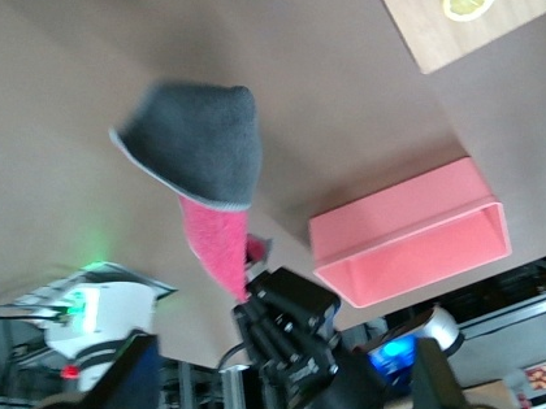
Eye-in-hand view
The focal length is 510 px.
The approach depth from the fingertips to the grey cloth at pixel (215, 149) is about 259 mm.
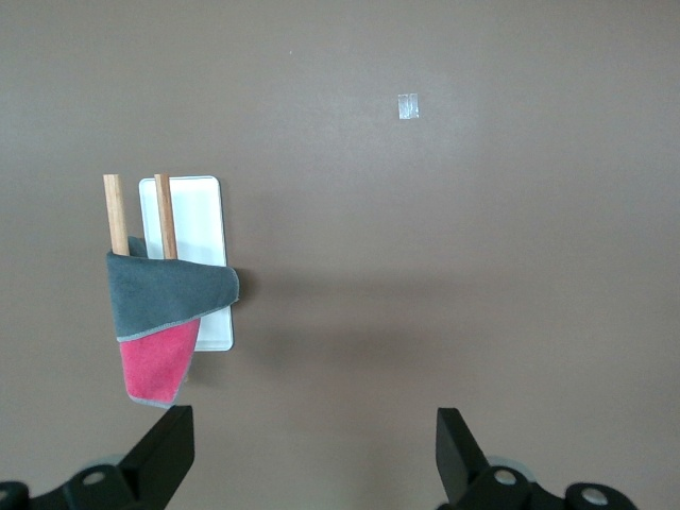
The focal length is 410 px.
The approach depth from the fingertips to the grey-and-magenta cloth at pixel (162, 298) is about 282 mm.
